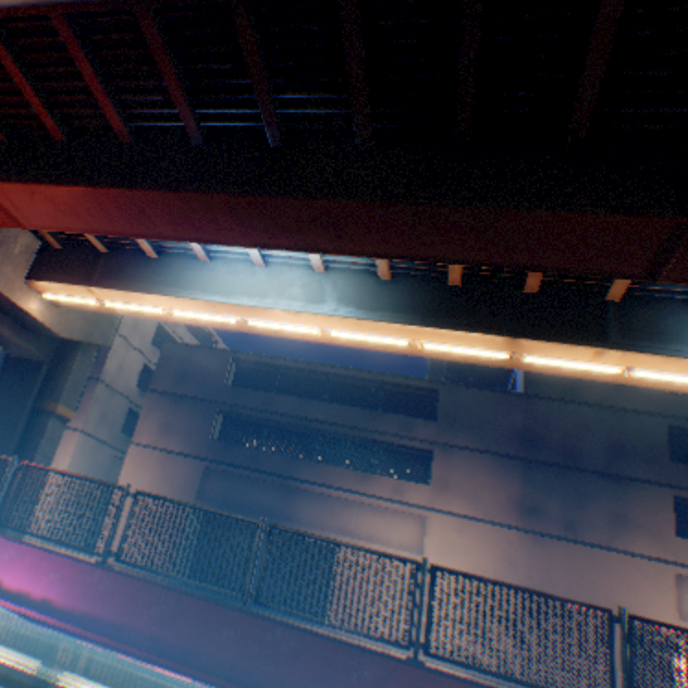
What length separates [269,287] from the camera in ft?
53.7

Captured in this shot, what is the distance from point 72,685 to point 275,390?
2736cm

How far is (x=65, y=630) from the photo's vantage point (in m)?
9.08

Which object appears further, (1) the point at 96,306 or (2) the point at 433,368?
(2) the point at 433,368

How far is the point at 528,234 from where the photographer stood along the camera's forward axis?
10829 millimetres

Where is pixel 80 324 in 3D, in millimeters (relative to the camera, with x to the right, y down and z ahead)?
(-9853, -703, 20833)

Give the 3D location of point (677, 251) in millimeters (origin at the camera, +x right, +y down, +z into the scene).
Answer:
(5403, -1647, 10654)

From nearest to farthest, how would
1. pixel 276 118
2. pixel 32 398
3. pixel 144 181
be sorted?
pixel 276 118 < pixel 144 181 < pixel 32 398

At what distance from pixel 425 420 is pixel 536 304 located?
16.3m

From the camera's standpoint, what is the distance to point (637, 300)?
1513cm

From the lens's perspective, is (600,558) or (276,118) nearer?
(276,118)

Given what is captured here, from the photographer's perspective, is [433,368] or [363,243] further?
[433,368]

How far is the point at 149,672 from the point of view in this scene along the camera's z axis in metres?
5.17

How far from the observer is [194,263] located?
16966mm

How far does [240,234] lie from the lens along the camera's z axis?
12.5 m

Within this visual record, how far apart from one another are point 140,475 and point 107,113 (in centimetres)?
2419

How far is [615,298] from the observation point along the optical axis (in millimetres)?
15077

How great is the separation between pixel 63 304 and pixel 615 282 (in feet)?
53.9

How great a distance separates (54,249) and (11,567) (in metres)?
11.3

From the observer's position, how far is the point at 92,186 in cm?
1159

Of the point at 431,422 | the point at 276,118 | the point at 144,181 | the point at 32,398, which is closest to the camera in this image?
the point at 276,118

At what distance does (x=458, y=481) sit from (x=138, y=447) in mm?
16415

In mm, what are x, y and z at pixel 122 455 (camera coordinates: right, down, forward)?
(-14265, 6984, 37361)
